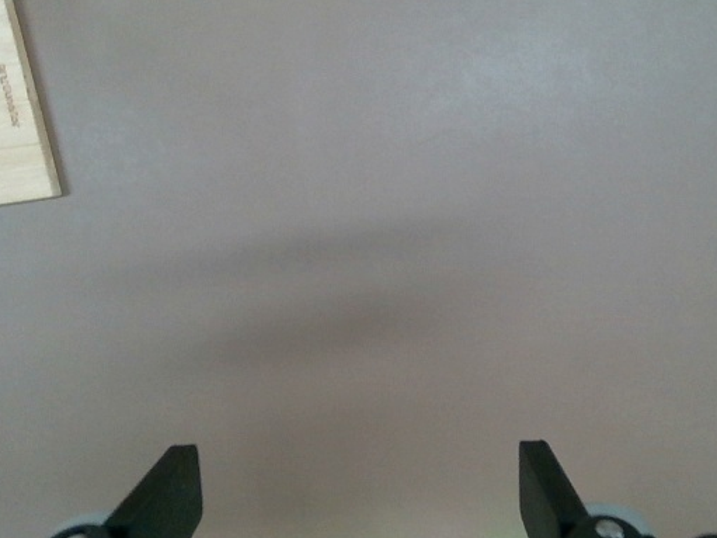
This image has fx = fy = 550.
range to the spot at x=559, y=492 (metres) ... 0.118
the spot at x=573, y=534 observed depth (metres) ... 0.106
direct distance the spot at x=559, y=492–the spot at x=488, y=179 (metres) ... 0.520
